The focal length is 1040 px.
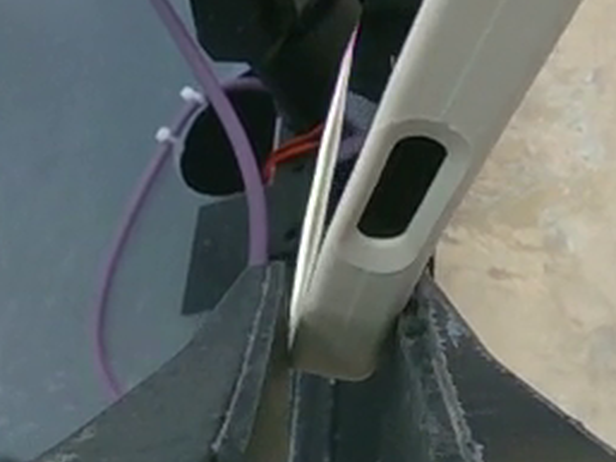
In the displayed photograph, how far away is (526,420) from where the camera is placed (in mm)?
90

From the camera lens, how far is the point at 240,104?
555 mm

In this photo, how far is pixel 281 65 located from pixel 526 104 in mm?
115

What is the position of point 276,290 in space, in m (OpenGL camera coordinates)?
(-0.004, -0.007, -0.128)

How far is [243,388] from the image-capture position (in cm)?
9.7

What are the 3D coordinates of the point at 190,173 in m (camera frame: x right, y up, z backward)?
(-0.062, 0.031, -0.556)

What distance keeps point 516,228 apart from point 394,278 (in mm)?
338

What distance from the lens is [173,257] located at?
52.9 centimetres

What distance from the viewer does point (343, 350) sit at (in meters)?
0.122

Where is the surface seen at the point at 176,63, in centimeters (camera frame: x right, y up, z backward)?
(-8.0, 10.3, -63.4)

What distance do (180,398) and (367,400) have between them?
33.6 centimetres

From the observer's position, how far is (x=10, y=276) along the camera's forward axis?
0.593 m

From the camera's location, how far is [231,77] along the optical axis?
576 mm

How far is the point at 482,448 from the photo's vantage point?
0.082 m

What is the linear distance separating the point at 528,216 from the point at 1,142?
388mm

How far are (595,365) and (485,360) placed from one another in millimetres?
296

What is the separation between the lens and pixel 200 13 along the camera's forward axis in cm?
45.0
